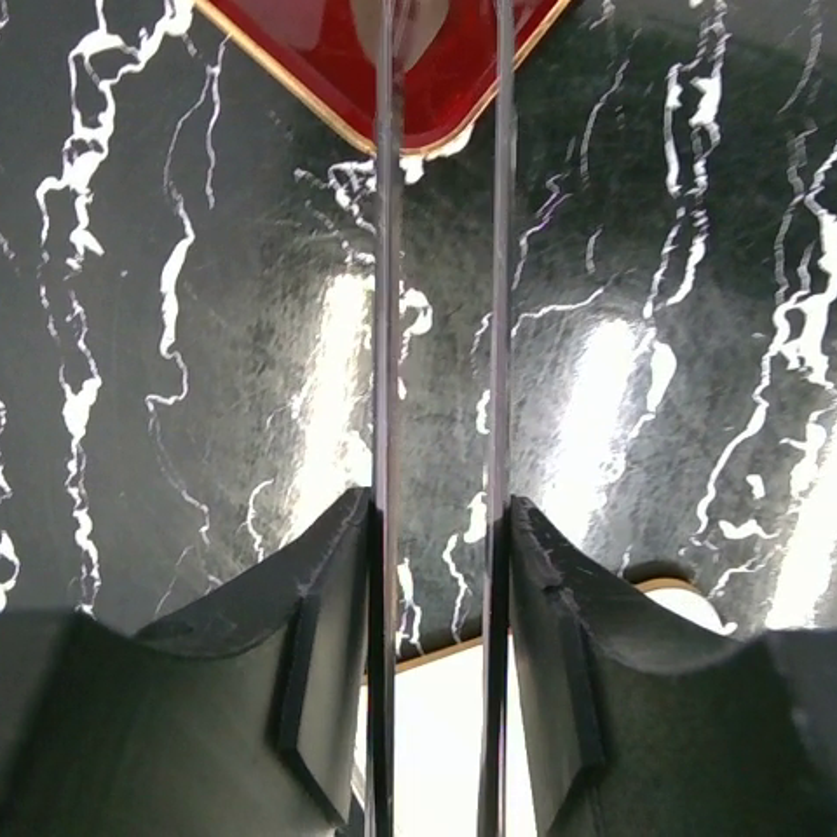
Robot, how far forward along the gripper's pointing direction is the red tray at (302, 39) from your fingertips? 0.177m
Left or right of the claw is the red tray at (302, 39)? Left
